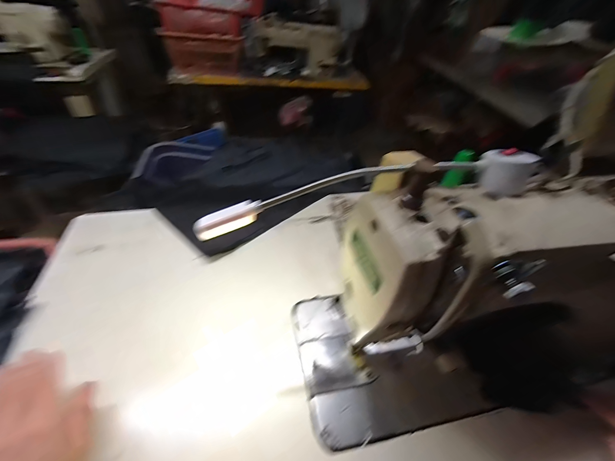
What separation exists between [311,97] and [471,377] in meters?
1.503

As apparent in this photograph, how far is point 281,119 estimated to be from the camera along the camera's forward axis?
4.836ft

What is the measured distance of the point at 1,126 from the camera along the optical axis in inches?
48.34

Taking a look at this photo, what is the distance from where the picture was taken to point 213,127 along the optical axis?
165.9cm

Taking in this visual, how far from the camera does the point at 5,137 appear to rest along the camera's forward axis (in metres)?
1.252

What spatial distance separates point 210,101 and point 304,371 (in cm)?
172.5

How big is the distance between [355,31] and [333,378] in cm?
158.5

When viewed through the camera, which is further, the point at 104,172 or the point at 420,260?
the point at 104,172

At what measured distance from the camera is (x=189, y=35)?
1.217 meters

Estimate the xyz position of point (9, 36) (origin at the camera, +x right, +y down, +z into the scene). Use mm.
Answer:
(-1253, -818, 1187)

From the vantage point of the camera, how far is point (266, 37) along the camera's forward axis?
1.247 m

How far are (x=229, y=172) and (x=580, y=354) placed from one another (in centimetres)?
81.7

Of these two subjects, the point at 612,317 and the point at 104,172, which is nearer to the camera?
the point at 612,317

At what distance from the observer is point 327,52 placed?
4.466 ft

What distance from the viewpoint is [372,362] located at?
35.3cm

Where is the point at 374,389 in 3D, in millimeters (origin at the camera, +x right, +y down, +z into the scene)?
(79, 188, 334)

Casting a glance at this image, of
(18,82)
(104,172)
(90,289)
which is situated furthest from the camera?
(18,82)

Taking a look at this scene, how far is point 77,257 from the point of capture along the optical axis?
17.23 inches

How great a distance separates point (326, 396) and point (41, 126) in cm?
178.8

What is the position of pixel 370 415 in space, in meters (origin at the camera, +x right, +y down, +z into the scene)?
(0.071, 0.207, 0.316)

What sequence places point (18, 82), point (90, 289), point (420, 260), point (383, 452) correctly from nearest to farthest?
point (420, 260)
point (383, 452)
point (90, 289)
point (18, 82)

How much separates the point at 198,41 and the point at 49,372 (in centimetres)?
139.2

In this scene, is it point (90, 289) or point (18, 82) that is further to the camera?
point (18, 82)
